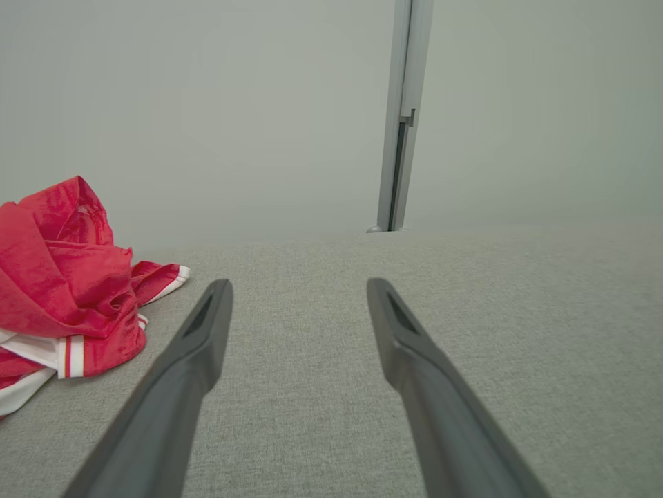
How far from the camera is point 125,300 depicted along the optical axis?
281 millimetres

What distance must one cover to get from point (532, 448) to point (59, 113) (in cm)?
88.6

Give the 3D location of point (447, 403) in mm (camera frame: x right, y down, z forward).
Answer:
(22, 30, 66)

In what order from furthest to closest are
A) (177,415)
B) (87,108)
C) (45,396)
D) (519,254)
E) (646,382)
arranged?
(87,108)
(519,254)
(646,382)
(45,396)
(177,415)

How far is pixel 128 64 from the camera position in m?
0.623

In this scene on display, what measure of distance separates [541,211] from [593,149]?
6.73 inches

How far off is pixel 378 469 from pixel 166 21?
757 millimetres

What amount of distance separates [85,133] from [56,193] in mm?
453

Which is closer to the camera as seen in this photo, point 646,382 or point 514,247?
point 646,382

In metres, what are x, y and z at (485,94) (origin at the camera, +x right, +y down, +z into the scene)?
(0.318, -0.320, 0.733)

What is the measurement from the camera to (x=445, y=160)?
788 millimetres

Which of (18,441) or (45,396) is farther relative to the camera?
(45,396)

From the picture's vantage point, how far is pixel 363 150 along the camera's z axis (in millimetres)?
764

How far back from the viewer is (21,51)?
1.902 feet

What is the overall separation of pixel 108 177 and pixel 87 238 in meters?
0.479

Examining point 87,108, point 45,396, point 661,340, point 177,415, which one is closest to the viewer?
point 177,415

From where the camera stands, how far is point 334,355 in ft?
0.889

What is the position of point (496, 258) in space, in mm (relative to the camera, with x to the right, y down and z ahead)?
(197, 12, 421)

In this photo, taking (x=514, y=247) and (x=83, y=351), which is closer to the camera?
(x=83, y=351)

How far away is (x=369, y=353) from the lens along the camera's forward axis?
27.3 centimetres

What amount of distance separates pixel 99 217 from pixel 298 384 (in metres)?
0.279

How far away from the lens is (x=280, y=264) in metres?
0.410

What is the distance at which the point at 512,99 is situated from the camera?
0.745 meters
